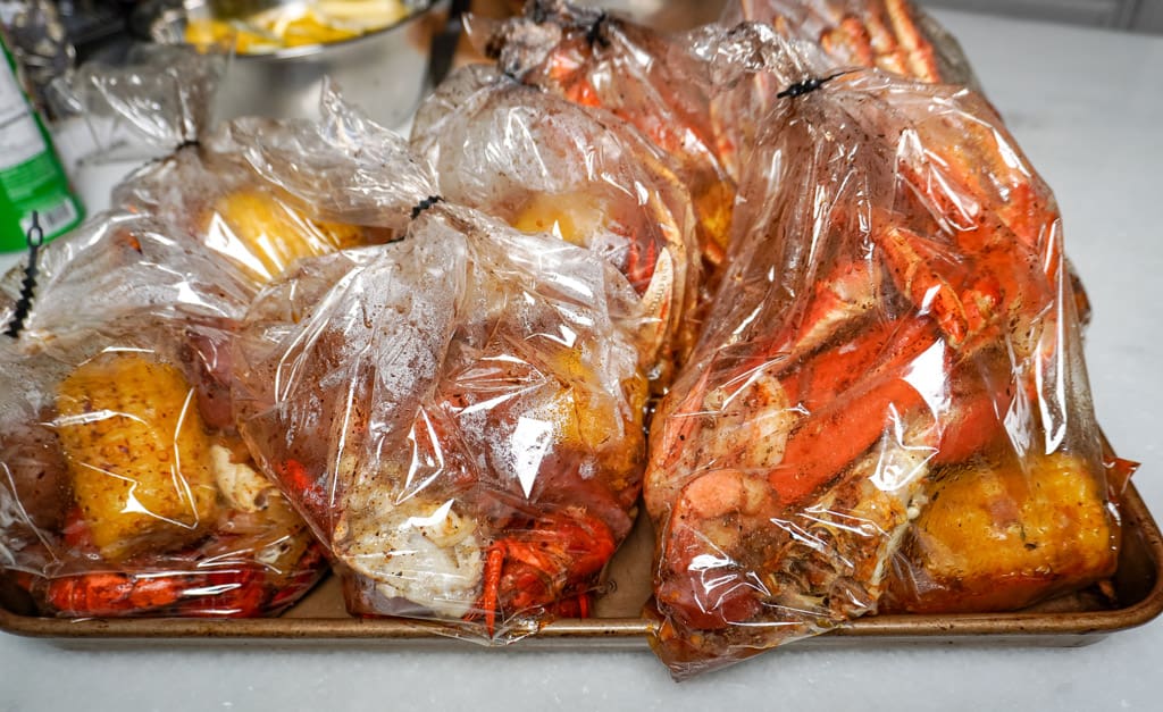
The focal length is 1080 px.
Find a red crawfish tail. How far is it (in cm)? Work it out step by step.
Location: (544, 567)
Opposite edges: (479, 605), (610, 530)
Apparent size = sqrt((610 - 479)**2 + (605 - 530)**2) = 151 px
Physical size ~ 6.0 cm
Distance = focal length * physical size / apparent size = 1080 * 6.0 / 151 = 42.9 cm
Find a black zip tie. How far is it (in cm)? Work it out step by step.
Location: (806, 86)
Opposite edges: (776, 97), (848, 73)
Apparent size = sqrt((848 - 776)**2 + (97 - 73)**2) = 76 px
Physical size ~ 3.5 cm
Distance = focal length * physical size / apparent size = 1080 * 3.5 / 76 = 49.7 cm
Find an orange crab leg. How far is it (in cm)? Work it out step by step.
Location: (855, 410)
Opposite edges: (780, 501), (920, 319)
Apparent size = sqrt((920 - 780)**2 + (501 - 319)**2) = 230 px
Physical size ~ 9.0 cm
Distance = focal length * physical size / apparent size = 1080 * 9.0 / 230 = 42.3 cm
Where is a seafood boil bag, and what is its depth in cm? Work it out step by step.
Location: (872, 375)
Opposite edges: (854, 617), (901, 82)
Apparent size = sqrt((901 - 854)**2 + (617 - 82)**2) = 537 px
Physical size ~ 21.6 cm
Distance = focal length * physical size / apparent size = 1080 * 21.6 / 537 = 43.4 cm
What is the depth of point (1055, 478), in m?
0.43
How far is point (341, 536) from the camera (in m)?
0.41
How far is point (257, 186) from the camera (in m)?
0.56
